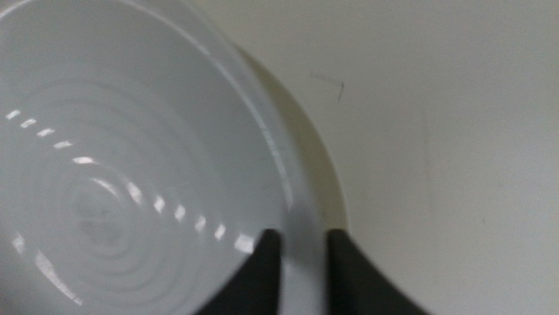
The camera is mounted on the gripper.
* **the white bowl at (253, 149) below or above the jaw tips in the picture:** Above.
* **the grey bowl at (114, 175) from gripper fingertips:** 0.082 m.
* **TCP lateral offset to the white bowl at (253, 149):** 0.016 m to the left.
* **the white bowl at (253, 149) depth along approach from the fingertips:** 0.032 m.
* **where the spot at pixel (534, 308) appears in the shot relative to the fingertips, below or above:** Below.
